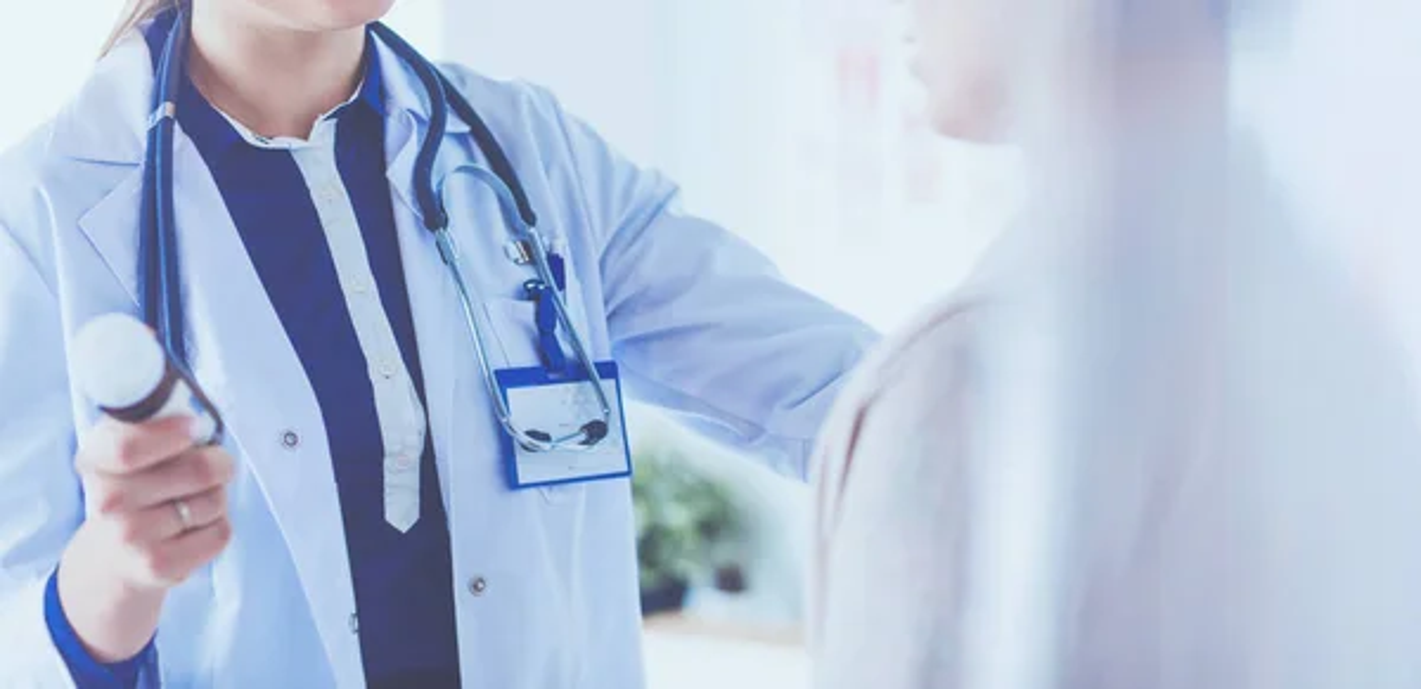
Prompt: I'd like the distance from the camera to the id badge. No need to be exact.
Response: The id badge has a depth from the camera of 1.6 meters.

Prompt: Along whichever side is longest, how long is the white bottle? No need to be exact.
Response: The span of the white bottle along its longest direction is 0.1 meters.

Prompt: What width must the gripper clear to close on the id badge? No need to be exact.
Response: For the id badge, the width is 0.1 meters.

